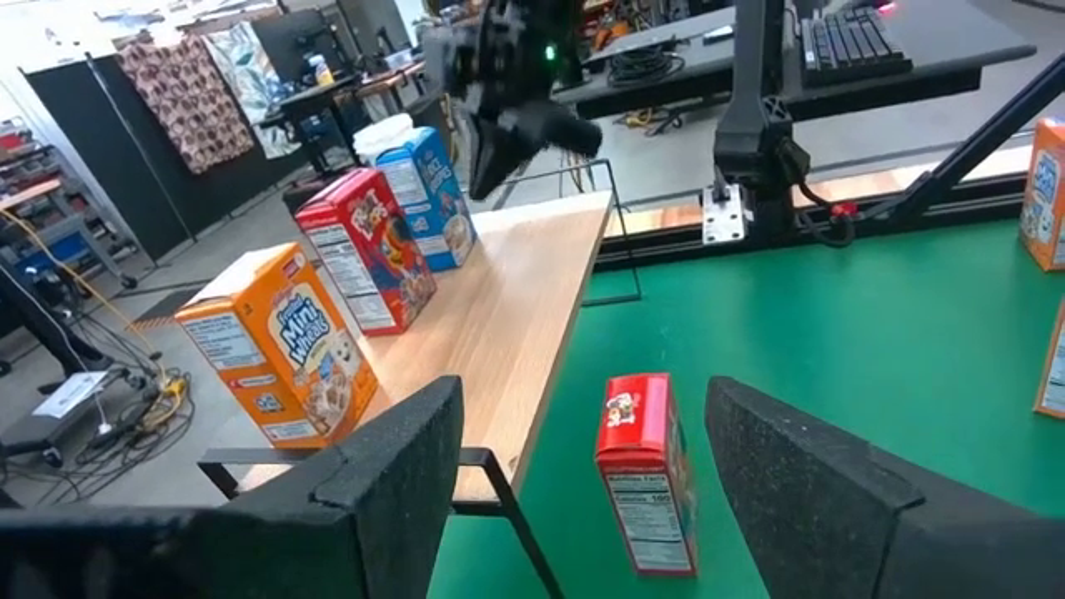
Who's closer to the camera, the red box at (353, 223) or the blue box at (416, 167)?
The red box
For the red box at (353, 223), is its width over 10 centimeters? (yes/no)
No
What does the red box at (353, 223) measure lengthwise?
12.9 centimeters
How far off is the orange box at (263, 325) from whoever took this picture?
30.5 centimeters
